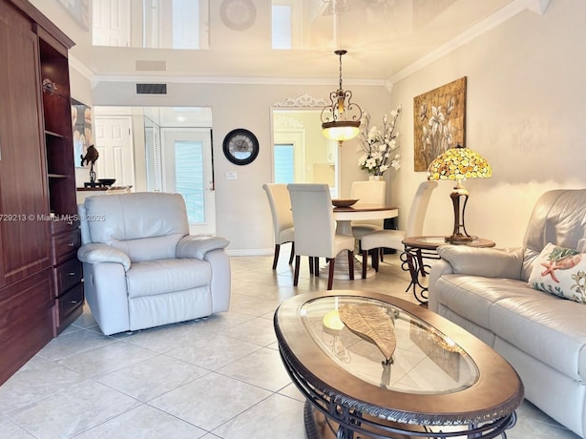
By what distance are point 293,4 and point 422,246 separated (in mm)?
2600

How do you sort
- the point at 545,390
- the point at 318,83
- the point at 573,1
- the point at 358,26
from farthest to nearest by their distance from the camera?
the point at 318,83 > the point at 358,26 > the point at 573,1 > the point at 545,390

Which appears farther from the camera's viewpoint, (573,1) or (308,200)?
(308,200)

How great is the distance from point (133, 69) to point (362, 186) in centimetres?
335

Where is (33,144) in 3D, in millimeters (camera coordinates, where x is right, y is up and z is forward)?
(-1718, 497, 2567)

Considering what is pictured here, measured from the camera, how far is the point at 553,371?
167 cm

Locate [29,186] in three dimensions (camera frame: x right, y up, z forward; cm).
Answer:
(-168, 21, 246)

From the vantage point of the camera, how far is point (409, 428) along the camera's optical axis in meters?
1.50

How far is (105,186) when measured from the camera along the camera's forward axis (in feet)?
13.7

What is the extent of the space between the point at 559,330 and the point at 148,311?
246 centimetres

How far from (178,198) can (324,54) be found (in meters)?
2.44

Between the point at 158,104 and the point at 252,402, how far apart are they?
181 inches

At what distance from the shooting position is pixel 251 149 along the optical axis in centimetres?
566

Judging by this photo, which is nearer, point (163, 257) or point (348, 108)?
point (163, 257)

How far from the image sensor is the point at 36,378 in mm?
2170

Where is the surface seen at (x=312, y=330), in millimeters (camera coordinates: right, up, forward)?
(84, -479, 1688)

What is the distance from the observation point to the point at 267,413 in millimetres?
1806

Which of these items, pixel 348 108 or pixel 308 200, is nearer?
pixel 308 200

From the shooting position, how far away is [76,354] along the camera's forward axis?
2.48 metres

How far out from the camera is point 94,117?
585 cm

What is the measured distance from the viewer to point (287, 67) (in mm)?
5100

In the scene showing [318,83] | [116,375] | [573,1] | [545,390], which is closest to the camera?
[545,390]

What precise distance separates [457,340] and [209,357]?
4.96 feet
